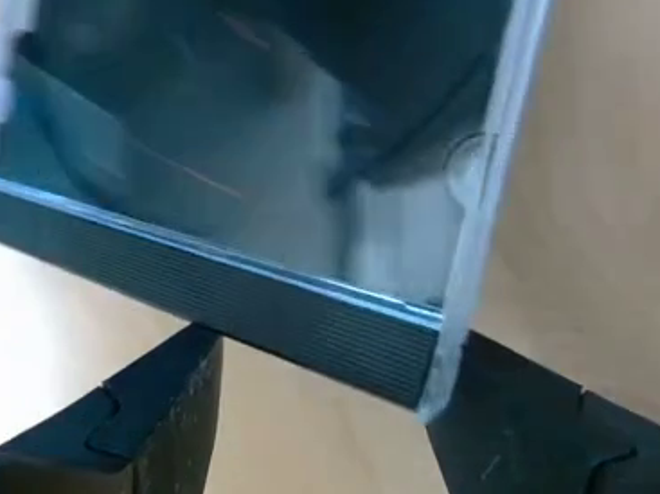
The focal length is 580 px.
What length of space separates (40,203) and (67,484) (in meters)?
0.070

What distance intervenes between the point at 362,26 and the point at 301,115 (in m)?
0.016

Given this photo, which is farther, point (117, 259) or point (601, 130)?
point (601, 130)

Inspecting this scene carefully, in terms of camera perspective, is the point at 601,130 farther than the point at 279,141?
Yes

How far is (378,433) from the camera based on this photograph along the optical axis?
0.482 feet

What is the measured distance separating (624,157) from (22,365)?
0.647ft

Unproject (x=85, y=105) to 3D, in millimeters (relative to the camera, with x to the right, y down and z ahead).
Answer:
(-43, -25, 96)

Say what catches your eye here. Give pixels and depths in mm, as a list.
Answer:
- case (436, 379): 81 mm

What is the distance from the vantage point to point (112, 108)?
0.096 meters

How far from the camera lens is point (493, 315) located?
13.2 cm

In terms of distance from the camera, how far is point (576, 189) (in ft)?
0.402

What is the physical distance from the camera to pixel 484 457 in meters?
0.080

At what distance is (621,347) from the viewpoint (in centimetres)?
12.3

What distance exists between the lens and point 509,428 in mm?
73

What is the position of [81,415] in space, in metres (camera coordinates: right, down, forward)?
(-0.028, 0.019, 0.064)

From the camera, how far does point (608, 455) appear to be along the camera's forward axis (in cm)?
6.2

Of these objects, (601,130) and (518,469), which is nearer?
(518,469)

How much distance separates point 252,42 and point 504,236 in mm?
68
